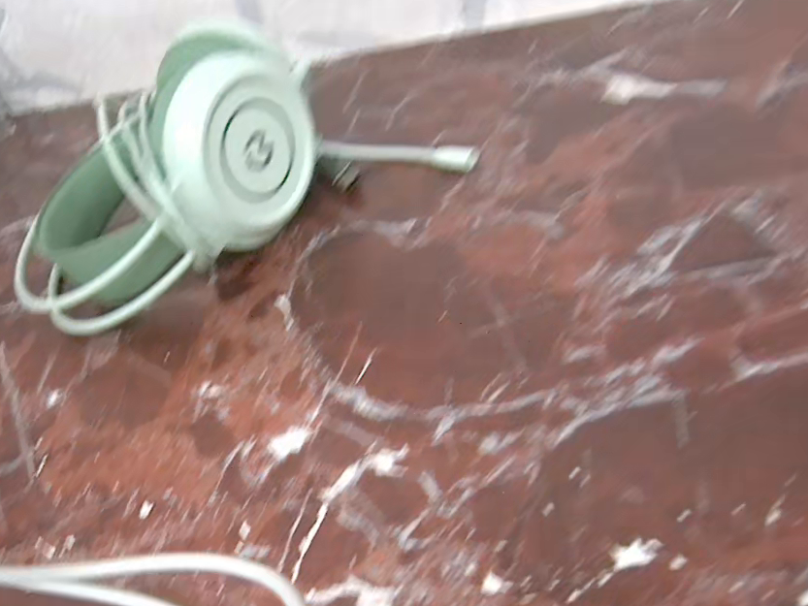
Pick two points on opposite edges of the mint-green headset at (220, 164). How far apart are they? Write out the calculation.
True size: about 13.6 cm
Opposite edges: (169, 48), (256, 246)
Size in the image = sqrt((256 - 169)^2 + (246 - 48)^2) = 216 px
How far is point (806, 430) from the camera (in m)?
0.242
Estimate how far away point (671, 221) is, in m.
0.325
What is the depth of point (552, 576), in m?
0.242
